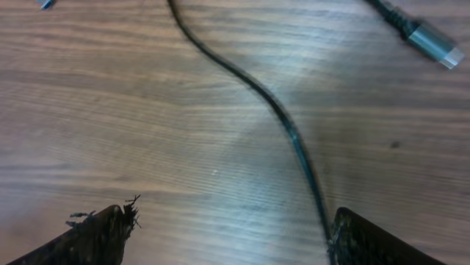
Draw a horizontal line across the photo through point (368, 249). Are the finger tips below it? No.
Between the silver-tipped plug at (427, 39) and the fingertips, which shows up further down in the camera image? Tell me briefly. In the camera image, the fingertips appear further down.
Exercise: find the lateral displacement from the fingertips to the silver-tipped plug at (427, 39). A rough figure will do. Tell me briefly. Looks like 10 cm to the right.
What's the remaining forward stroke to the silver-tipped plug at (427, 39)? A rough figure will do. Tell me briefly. 6 cm.
